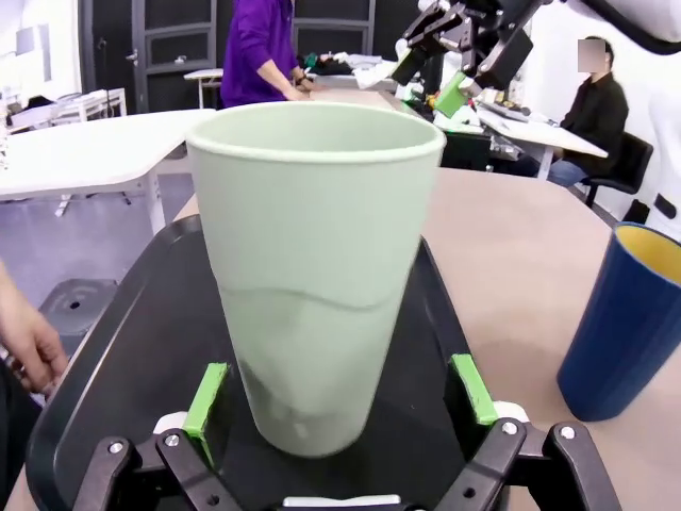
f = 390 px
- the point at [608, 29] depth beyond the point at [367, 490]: 2.2 metres.
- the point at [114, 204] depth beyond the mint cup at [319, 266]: 2.4 metres.
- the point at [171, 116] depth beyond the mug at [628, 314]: 0.8 metres.
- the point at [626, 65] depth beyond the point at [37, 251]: 0.4 metres.
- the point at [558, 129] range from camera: 1.8 metres.
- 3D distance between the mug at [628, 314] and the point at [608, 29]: 3.7 metres.
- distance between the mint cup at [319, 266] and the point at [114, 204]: 2.9 metres.
